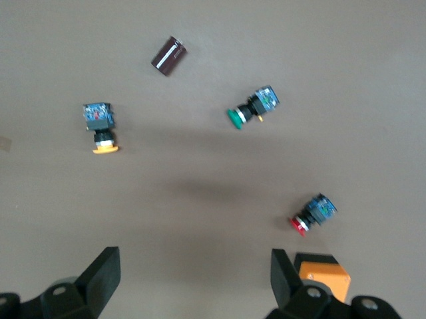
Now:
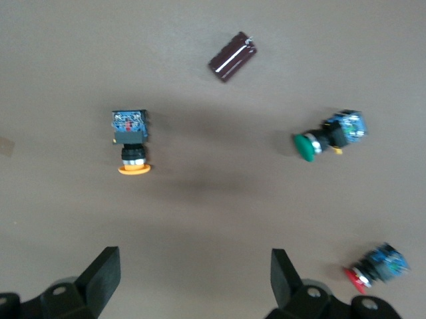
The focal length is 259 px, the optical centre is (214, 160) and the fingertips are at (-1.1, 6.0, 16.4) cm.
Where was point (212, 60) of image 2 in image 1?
[154, 60]
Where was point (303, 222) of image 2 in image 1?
[249, 183]
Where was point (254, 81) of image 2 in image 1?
[190, 72]
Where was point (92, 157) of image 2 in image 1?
[72, 144]
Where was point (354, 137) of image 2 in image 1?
[270, 106]
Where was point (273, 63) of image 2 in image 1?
[202, 57]
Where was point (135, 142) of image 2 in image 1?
[103, 128]
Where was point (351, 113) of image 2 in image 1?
[265, 88]
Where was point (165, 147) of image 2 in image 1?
[128, 132]
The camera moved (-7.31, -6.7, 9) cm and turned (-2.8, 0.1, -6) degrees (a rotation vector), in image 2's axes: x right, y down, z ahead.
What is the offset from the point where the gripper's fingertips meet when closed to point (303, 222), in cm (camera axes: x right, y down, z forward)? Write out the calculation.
In image 1: (249, 183)
Lens distortion: small
Corrected for the turn = (249, 183) rotated by (2.8, -0.1, 6) degrees = (246, 174)
Shift in x = 246 - 303 = -57 px
Pixels from centre = 246 - 214 = 32 px
Depth = (focal length * move right - pixels from centre * move ahead) / shift = (259 * (-7.31) - 32 * 9) / (-57) = (-1893.29 - 288) / (-57) = -2181.29 / (-57) = 38.3 cm
Right of the camera ~ 13.3 cm
Down from the camera ~ 9.2 cm
Offset = (right, down, depth) - fingertips = (13.3, 9.2, 38.3) - (-1.1, 6.0, 16.4) = (14.4, 3.2, 21.9) cm
Between the fingers? no
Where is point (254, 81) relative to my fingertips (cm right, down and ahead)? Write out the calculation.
In image 1: (190, 72)
Lens distortion: small
Corrected for the turn = (190, 72) rotated by (2.8, -0.1, 6) degrees = (199, 56)
Shift in x = 199 - 254 = -55 px
Pixels from centre = 199 - 214 = -15 px
Depth = (focal length * move right - pixels from centre * move ahead) / shift = (259 * (-7.31) - (-15) * 9) / (-55) = (-1893.29 - (-135)) / (-55) = -1758.29 / (-55) = 32.0 cm
Right of the camera ~ 5.0 cm
Down from the camera ~ -9.9 cm
Offset = (right, down, depth) - fingertips = (5.0, -9.9, 32.0) - (-1.1, 6.0, 16.4) = (6.1, -15.9, 15.6) cm
Between the fingers? no
